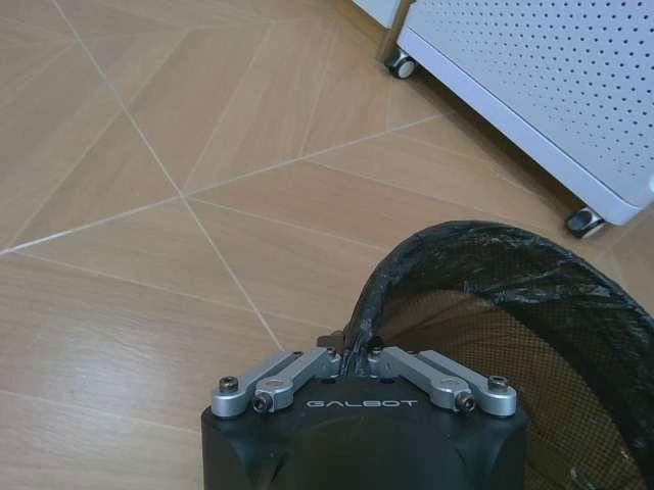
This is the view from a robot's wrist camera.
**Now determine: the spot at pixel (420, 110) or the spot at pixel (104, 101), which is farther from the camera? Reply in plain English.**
It would be the spot at pixel (420, 110).

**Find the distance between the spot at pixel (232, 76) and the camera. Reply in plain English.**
It's about 743mm away.

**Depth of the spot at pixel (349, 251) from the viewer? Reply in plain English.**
About 566mm.

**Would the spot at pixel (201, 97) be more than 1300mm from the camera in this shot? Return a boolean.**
False

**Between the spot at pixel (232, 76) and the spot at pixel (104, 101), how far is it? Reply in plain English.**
They're about 228mm apart.

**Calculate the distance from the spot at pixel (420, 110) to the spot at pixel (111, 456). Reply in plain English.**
Estimated: 765mm.

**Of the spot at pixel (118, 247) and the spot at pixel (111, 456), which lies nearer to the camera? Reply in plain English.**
The spot at pixel (111, 456).

